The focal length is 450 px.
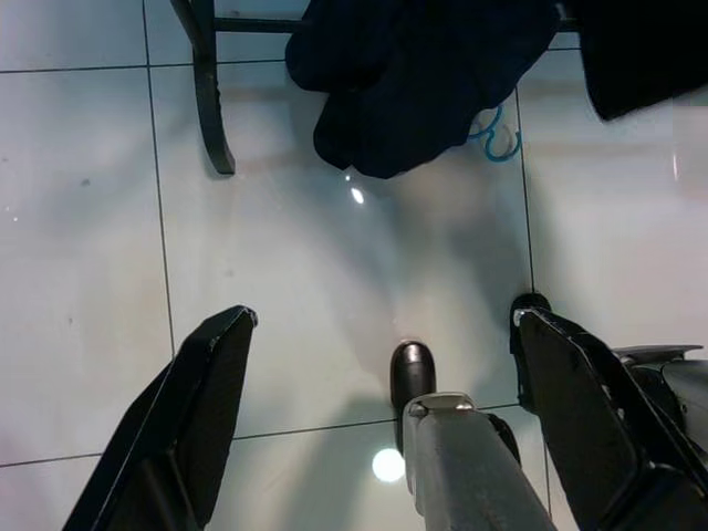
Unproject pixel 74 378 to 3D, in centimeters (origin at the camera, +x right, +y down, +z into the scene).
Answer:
(-38.2, 15.5, 59.9)

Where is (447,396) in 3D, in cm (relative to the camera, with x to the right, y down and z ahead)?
(8.1, 11.9, 40.2)

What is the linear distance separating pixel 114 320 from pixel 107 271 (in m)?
0.066

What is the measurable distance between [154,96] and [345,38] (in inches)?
10.70

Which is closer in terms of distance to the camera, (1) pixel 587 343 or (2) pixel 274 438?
(1) pixel 587 343

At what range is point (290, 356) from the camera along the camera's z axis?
24.66 inches

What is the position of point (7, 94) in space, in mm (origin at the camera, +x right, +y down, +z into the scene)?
(-446, -216, 567)

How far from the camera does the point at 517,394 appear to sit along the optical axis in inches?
25.81

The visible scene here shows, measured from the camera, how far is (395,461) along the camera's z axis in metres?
0.644

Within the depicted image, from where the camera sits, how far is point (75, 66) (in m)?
0.574

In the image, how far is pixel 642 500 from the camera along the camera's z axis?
0.226 feet

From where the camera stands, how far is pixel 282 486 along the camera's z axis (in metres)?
0.632

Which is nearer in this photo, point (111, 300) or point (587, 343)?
point (587, 343)

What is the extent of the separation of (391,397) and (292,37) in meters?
0.498

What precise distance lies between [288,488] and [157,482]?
2.094ft

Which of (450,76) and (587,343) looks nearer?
(587,343)

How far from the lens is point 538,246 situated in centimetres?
65.7

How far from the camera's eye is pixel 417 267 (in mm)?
636

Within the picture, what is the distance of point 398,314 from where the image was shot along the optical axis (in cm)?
63.8

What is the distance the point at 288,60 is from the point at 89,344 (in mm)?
461

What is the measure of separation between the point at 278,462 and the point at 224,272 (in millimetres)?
279
